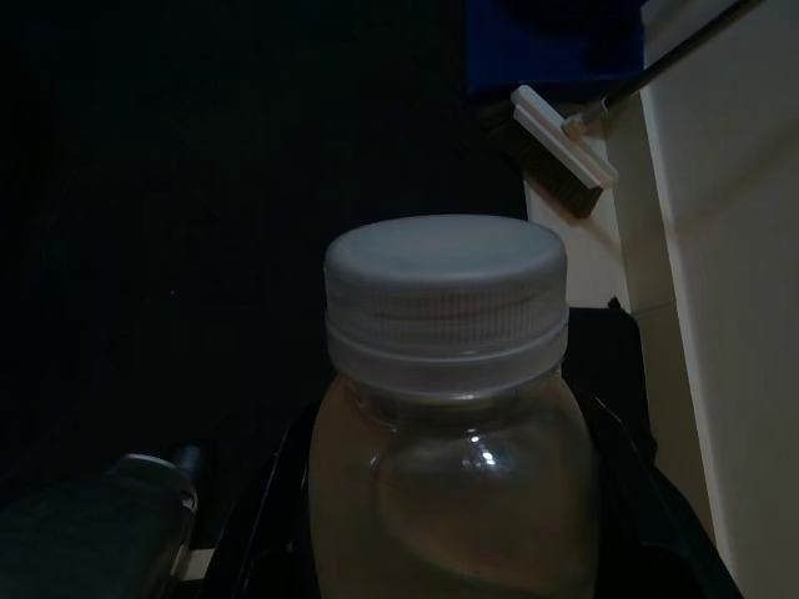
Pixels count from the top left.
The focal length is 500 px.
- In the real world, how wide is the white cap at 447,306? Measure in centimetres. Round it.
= 3
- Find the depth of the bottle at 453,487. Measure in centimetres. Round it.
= 6
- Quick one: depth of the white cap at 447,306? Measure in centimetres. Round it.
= 6
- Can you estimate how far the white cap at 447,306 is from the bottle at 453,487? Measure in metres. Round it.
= 0.02
